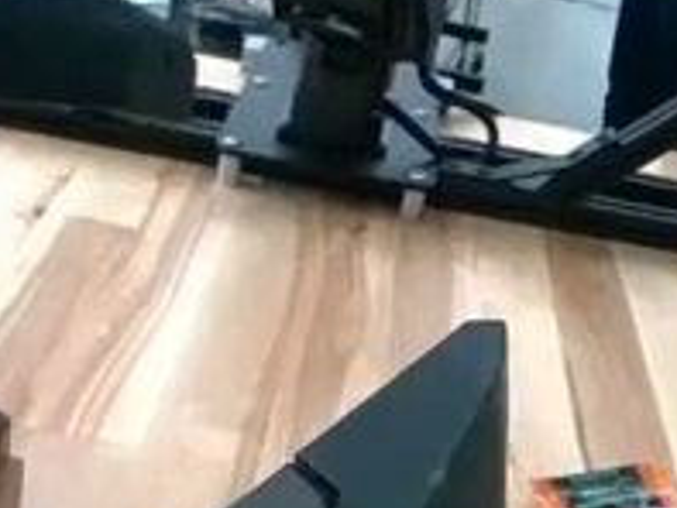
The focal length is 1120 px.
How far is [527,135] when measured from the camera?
79.1 centimetres

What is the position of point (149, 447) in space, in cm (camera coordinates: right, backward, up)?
(-6.9, -45.2, -7.3)

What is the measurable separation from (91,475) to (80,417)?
0.03 metres

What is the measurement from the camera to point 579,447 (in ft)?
1.59

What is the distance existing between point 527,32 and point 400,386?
10.872 feet

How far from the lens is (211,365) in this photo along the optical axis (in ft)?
1.65

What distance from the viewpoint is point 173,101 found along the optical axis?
0.31 meters

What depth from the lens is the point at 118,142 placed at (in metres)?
0.69

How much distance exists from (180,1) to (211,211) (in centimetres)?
202.0

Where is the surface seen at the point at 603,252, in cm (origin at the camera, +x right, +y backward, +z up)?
(16.2, -66.6, 0.1)

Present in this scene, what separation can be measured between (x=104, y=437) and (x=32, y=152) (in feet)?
0.85

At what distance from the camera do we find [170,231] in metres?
0.61

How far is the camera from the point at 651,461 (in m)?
0.48

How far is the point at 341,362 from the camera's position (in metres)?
0.52

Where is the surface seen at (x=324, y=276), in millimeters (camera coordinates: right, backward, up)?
(-4, -590, -11)

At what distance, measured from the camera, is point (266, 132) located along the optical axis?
0.69 m

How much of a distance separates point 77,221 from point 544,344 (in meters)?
0.25
